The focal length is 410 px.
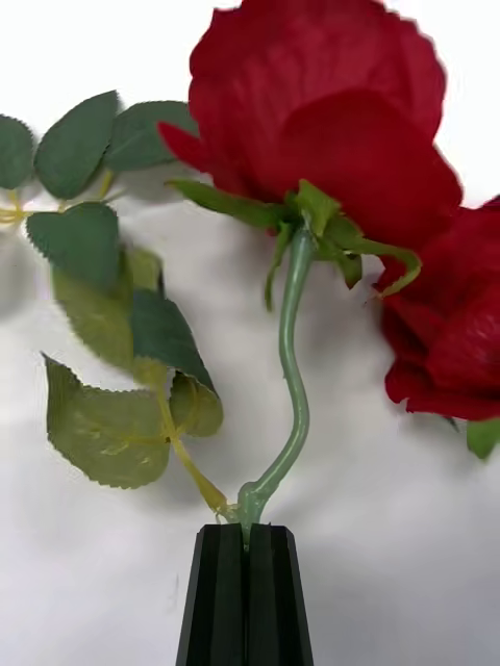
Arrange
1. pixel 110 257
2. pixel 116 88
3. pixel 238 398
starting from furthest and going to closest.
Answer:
pixel 116 88, pixel 238 398, pixel 110 257

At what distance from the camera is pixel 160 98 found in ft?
0.656

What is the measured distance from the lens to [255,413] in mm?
162

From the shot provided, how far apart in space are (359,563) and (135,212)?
0.557ft

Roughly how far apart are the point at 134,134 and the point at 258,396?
0.127 m

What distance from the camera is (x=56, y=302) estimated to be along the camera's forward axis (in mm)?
168

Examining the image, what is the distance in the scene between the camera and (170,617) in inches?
5.54

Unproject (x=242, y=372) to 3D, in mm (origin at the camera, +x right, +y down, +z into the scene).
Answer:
(-2, 16, 166)

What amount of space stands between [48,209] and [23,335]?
0.056 m

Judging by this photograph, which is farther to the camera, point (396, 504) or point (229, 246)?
point (229, 246)

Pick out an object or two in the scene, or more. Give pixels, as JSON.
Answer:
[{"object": "red rose", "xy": [323, 116]}]

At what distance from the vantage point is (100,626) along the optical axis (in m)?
0.139

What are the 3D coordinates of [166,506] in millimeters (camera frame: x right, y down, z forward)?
(-30, 64, 150)

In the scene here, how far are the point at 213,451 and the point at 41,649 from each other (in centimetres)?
8.6

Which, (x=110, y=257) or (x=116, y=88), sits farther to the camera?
(x=116, y=88)

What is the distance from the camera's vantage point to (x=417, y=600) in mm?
147

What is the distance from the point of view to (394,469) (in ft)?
0.523

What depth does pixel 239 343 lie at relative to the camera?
16.9 cm
